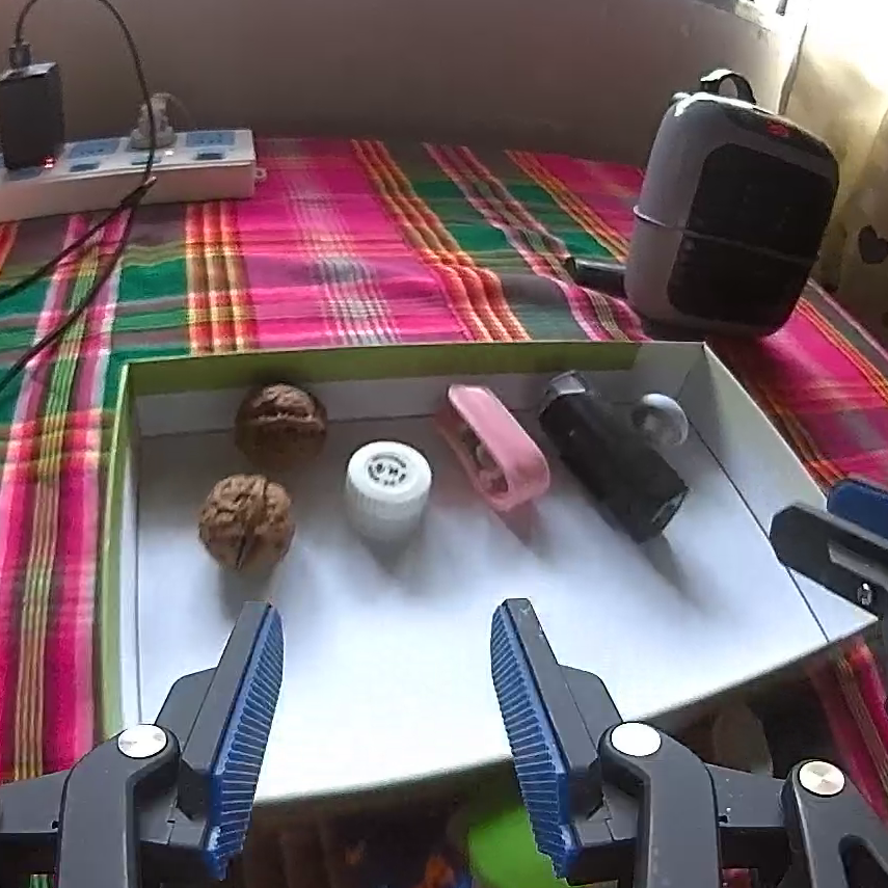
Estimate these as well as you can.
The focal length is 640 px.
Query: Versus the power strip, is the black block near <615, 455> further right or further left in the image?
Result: Right
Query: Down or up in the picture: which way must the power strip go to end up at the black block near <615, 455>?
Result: Down
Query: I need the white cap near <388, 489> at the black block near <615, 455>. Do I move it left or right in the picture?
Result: Right
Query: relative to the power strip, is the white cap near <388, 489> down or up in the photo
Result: Down
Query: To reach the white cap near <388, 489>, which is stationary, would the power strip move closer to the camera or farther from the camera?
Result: Closer
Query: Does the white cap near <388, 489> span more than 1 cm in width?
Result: Yes
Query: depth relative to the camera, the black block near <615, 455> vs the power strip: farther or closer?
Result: Closer
